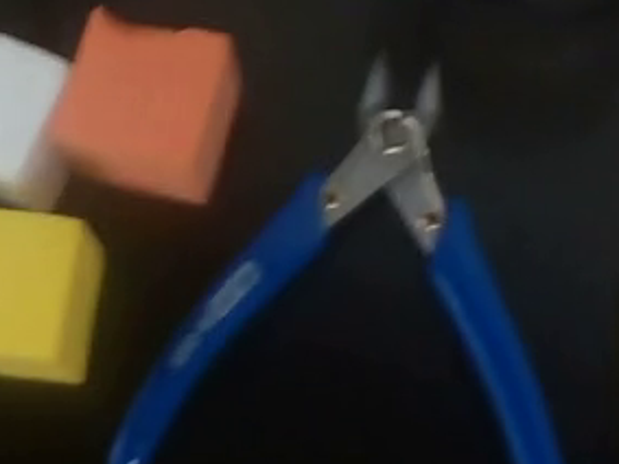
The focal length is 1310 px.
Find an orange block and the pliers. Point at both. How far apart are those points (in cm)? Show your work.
Orange block: pixel (145, 114), depth ~ 31.4 cm
Pliers: pixel (388, 163), depth ~ 33.3 cm
Difference in the image plane ~ 6.2 cm
Depth difference = 33.3 - 31.4 = 1.9 cm
Distance = sqrt(difference in the image plane**2 + depth difference**2) = sqrt(6.2**2 + 1.9**2) = 6.5 cm
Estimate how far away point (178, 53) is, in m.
0.319
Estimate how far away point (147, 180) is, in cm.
32.5
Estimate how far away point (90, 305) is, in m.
0.324
